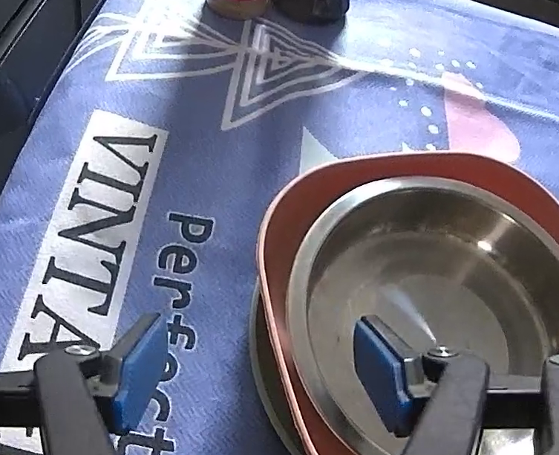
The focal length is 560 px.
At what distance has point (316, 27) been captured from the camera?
1.052ft

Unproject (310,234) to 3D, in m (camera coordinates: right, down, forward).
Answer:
(0.010, 0.002, 0.177)

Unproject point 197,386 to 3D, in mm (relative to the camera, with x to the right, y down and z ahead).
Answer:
(-28, 56, 188)

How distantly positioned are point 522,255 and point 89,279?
0.161 m

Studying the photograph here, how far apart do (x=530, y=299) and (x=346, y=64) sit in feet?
0.568

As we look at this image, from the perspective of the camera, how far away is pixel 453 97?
1.009 ft

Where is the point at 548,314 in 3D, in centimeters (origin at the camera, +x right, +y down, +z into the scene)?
(9.9, 3.3, 18.6)

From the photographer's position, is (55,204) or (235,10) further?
(235,10)

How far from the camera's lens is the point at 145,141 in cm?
24.2

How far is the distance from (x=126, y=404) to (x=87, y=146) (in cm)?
15.7

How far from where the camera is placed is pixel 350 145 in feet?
0.882

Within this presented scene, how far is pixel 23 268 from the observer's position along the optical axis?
19.3 centimetres

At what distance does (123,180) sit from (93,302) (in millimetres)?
58

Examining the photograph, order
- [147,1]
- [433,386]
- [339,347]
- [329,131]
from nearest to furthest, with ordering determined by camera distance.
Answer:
[433,386], [339,347], [329,131], [147,1]

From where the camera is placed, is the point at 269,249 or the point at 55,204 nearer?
the point at 269,249

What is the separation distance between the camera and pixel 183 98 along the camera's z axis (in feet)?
0.869

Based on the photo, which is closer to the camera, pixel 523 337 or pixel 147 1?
pixel 523 337

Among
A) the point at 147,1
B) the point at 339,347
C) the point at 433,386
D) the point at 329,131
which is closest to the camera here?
the point at 433,386

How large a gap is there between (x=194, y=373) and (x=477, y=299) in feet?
0.348

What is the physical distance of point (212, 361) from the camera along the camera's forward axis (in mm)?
194

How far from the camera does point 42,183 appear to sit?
21.8 cm

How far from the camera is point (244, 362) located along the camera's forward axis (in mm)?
197

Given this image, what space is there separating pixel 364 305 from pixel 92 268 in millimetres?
101
